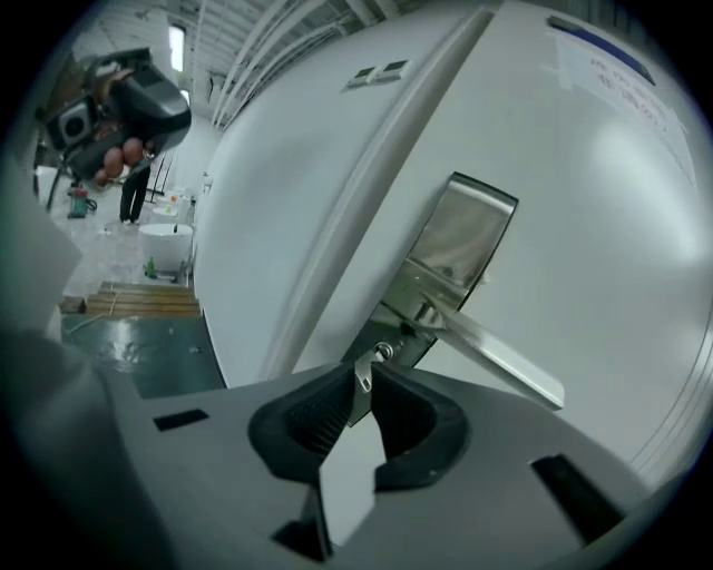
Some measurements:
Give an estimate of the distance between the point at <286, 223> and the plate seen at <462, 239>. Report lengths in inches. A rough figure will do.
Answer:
15 inches
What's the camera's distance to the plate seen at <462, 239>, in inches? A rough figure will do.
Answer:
5 inches
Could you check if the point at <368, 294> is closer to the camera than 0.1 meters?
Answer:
no
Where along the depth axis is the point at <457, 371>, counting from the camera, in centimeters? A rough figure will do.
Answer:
14 centimeters
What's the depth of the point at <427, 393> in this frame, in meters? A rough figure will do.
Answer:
0.06 meters
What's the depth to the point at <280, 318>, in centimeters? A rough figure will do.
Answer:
35 centimeters
